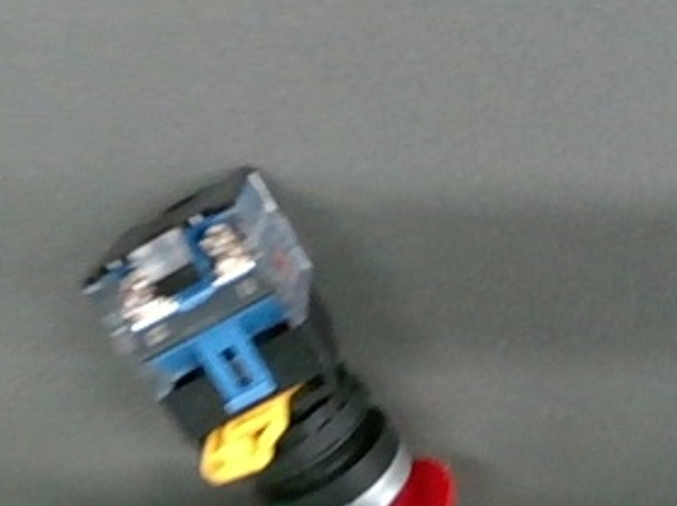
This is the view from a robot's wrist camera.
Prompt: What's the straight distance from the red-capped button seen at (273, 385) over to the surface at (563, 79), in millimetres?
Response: 83 mm.

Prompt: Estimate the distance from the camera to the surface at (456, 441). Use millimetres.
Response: 207 mm.

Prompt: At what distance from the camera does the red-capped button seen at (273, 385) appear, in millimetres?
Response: 162 mm.

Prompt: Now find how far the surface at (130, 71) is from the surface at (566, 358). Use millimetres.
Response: 108 mm.

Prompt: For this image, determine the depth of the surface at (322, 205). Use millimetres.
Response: 192 mm.

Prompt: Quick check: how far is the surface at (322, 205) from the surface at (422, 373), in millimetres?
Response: 43 mm.

